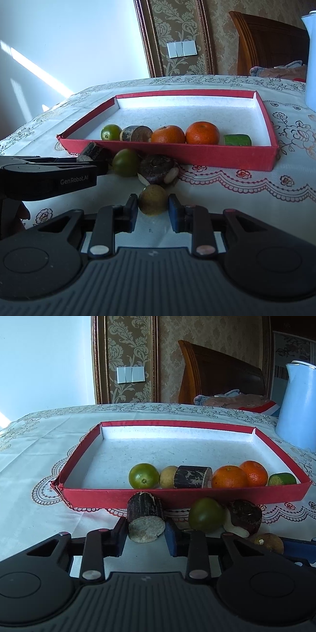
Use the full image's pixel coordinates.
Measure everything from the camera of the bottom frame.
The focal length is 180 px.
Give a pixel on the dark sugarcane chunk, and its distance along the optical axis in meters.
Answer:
[145,519], 0.137 meters

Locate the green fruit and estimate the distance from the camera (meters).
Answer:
(206, 514), 0.155 meters

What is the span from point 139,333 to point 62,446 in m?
0.86

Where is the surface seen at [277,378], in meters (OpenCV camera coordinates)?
(2.335, -1.835, 2.588)

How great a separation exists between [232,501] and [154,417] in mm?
339

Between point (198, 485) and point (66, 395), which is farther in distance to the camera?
point (66, 395)

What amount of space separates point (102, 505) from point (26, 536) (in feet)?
0.30

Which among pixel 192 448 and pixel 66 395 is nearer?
pixel 192 448

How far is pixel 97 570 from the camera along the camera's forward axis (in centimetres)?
5.9

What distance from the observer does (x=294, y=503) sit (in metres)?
0.20

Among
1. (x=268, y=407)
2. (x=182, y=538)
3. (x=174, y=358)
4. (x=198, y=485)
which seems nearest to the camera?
(x=182, y=538)

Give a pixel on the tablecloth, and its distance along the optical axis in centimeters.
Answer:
[14, 486], 21.0 centimeters

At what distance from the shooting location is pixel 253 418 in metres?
0.54

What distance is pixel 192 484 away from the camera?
18.4 cm

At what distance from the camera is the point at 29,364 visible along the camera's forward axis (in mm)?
560

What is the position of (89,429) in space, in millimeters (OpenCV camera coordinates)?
(-157, -104, 391)

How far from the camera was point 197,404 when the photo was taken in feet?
3.70

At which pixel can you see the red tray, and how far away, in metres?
(184,495), 0.171 metres

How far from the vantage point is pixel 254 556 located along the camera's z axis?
73 mm

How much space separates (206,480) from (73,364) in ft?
2.84

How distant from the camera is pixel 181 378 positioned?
1193 millimetres
